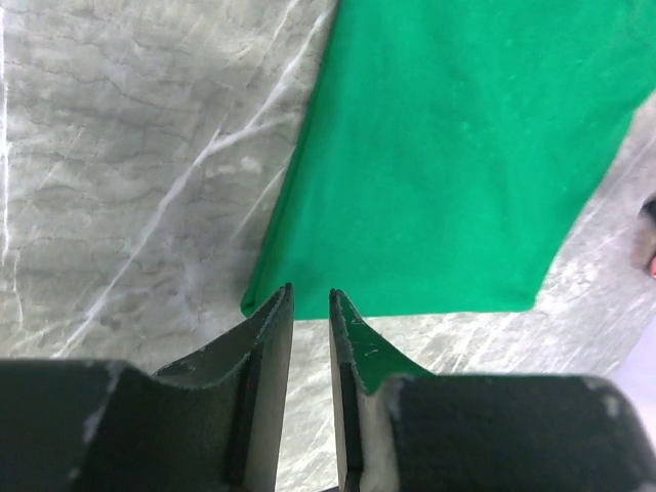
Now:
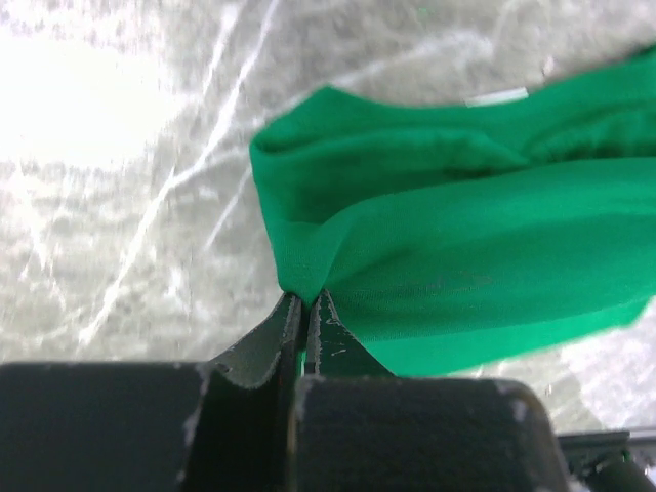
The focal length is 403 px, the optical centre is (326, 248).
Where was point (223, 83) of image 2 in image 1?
[296, 32]
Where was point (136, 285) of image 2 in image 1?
[137, 287]
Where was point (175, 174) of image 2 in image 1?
[219, 137]
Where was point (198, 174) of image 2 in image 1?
[245, 139]
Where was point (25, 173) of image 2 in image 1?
[13, 107]
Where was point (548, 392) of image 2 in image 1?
hidden
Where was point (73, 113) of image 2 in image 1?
[110, 30]
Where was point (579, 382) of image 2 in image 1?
hidden
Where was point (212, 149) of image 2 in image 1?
[268, 110]
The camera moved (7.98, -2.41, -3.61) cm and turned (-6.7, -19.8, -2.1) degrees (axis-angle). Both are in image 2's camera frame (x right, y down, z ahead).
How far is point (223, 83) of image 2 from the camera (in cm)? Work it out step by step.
Same point in image 1: (296, 32)
Lens distortion: small
Without the rotation = (296, 32) rotated by (6.7, 19.8, 2.1) degrees = (451, -42)
Parallax in x = 451 - 223 = 228 px
Pixels from centre = 451 - 326 = 125 px
Depth = (focal length * move right - pixels from centre * move ahead) / parallax = (403 * 7.98 - 125 * (-3.61)) / 228 = (3215.94 - (-451.25)) / 228 = 3667.19 / 228 = 16.1 cm
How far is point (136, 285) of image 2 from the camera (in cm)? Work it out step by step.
Same point in image 1: (137, 287)
Lens distortion: small
Without the rotation = (137, 287) rotated by (6.7, 19.8, 2.1) degrees = (289, 234)
Parallax in x = 289 - 136 = 153 px
Pixels from centre = 289 - 326 = -37 px
Depth = (focal length * move right - pixels from centre * move ahead) / parallax = (403 * 7.98 - (-37) * (-3.61)) / 153 = (3215.94 - 133.57) / 153 = 3082.37 / 153 = 20.1 cm
